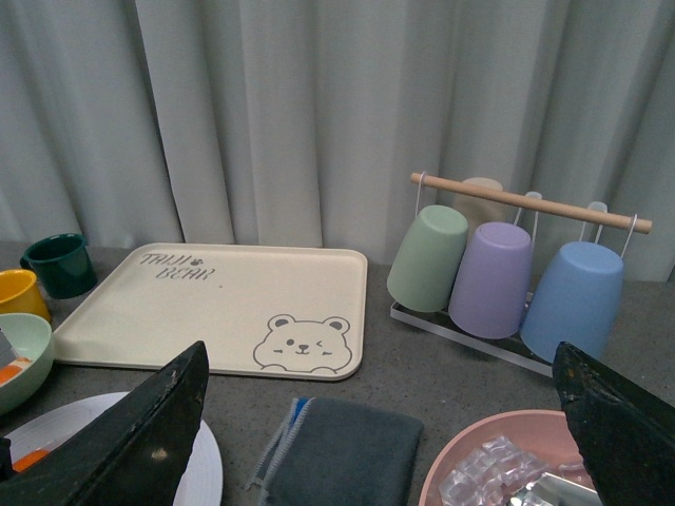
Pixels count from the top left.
Question: Which half, bottom or top, does the plate at x=200, y=489 occupy after the frame is given a three-quarter turn anticlockwise?
Answer: Top.

Question: If you cut the picture in two and binned the half without the part of the plate at x=200, y=489, which half, right or left, did you bin?
Answer: Right.

